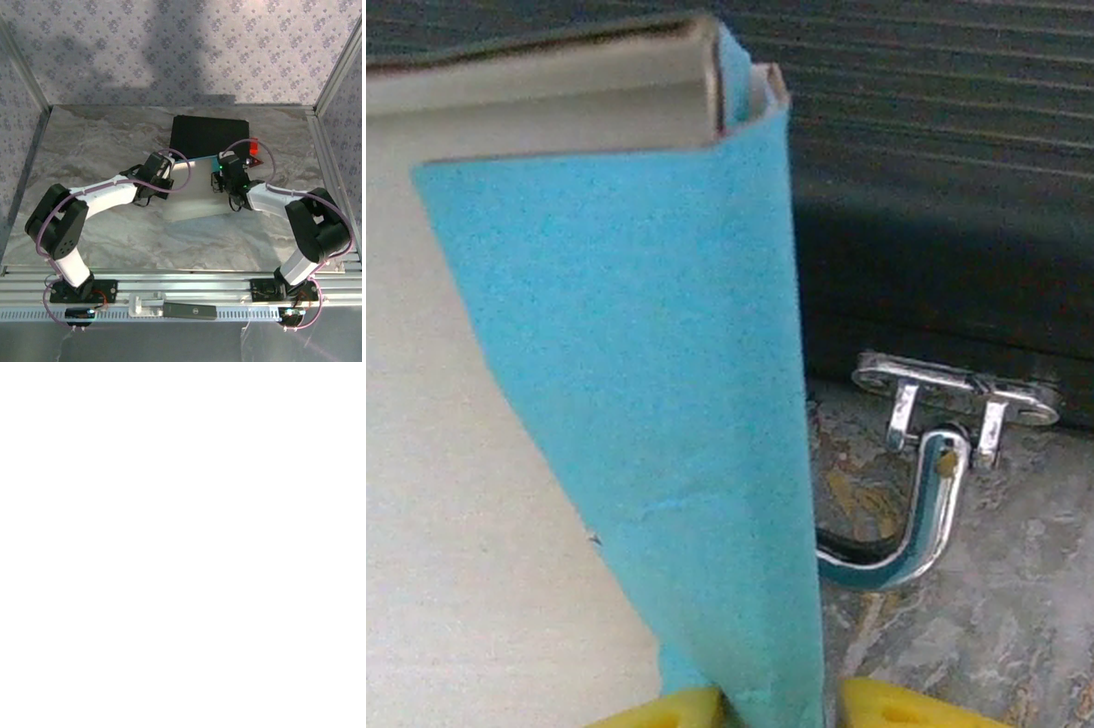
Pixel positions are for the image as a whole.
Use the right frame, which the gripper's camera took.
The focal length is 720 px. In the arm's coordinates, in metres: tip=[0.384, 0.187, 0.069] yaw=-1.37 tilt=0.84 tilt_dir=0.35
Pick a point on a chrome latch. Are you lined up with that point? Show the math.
Chrome latch: pixel (956, 396)
Going straight down, the gripper lands at: (781, 717)
Offset right in the picture: about 0.029 m
Offset up in the picture: about 0.050 m
Picture right, in the arm's axes = (cos(yaw), sin(yaw)) = (cos(-1.37), sin(-1.37)) = (0.199, -0.980)
Picture up, in the arm's axes = (-sin(yaw), cos(yaw)) = (0.980, 0.199)
Move = offset right * picture right + offset up * picture up = 0.029 * (0.199, -0.980) + 0.050 * (0.980, 0.199) = (0.055, -0.018) m
Target = tip + move = (0.384, 0.187) + (0.055, -0.018) = (0.439, 0.169) m
Length of the move = sqrt(0.055^2 + (-0.018)^2) = 0.058 m
Lined up (within 0.02 m)? 0.058 >= 0.02, so no
